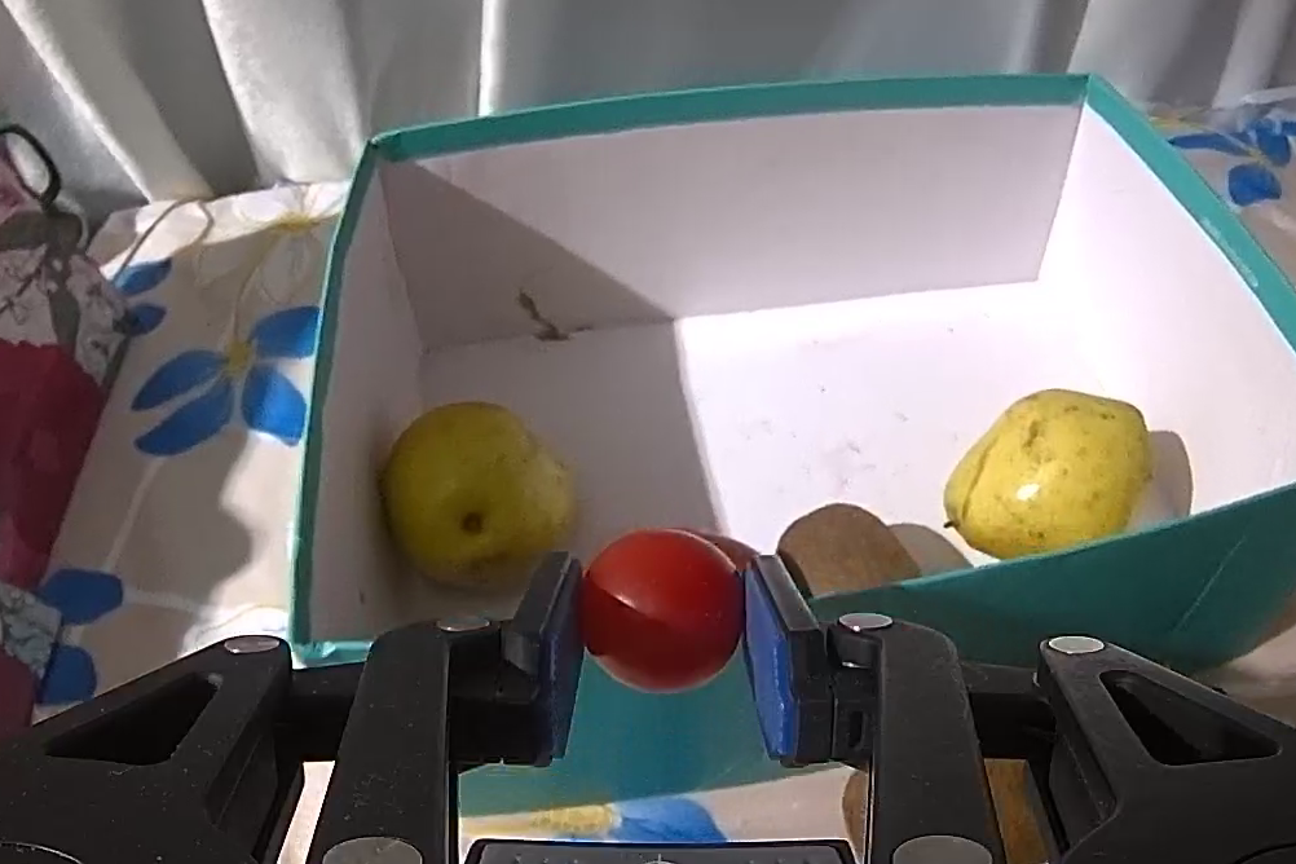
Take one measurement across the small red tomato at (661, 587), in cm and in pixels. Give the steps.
Real size ≈ 2.5 cm
Edge pixels: (661, 529), (661, 692)
Size in pixels = 692 - 529 = 163 px
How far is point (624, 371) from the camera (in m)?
0.39
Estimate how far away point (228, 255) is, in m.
0.46
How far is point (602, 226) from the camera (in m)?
0.37
